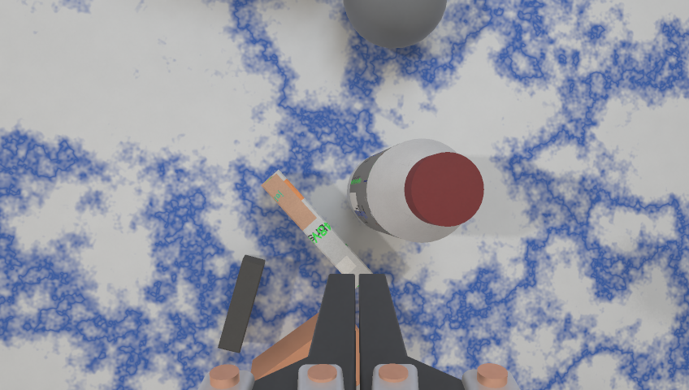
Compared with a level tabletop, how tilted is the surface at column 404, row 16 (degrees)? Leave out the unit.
40

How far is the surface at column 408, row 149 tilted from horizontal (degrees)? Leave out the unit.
67

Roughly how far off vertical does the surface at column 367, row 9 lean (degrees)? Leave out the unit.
37

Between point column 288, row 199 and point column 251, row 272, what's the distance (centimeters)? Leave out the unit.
4.7

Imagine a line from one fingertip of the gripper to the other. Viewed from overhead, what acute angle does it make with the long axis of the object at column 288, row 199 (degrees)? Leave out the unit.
48

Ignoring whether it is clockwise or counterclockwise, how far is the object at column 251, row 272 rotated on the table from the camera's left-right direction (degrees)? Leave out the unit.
74

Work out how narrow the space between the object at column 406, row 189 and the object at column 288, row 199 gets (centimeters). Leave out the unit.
1.7

